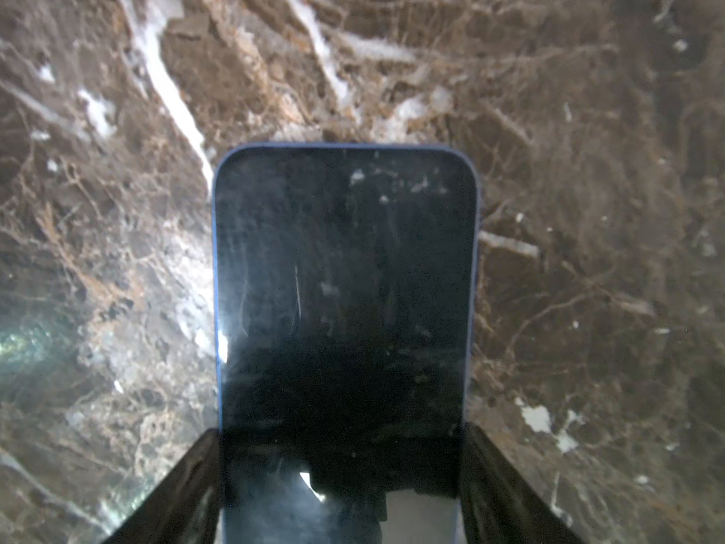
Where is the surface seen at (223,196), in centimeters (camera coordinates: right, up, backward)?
(-3.8, 1.9, -8.0)

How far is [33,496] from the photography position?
0.10 m

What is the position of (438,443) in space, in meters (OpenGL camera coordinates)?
(0.023, -0.049, -0.096)

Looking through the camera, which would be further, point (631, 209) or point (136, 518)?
point (631, 209)

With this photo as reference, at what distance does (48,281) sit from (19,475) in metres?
0.07

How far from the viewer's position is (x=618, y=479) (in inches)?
4.11

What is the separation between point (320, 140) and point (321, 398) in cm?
7.0

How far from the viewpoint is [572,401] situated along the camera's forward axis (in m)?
0.10

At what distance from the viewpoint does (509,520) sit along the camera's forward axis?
0.225 feet

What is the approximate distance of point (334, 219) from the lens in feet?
0.27

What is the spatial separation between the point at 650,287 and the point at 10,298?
7.61 inches

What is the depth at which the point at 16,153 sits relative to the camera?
0.08m

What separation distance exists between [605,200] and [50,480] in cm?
19.3

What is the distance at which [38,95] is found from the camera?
0.257 feet

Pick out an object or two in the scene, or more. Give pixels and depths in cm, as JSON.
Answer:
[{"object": "dark-screened phone", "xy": [345, 291], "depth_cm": 8.6}]

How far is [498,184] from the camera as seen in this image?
89 millimetres
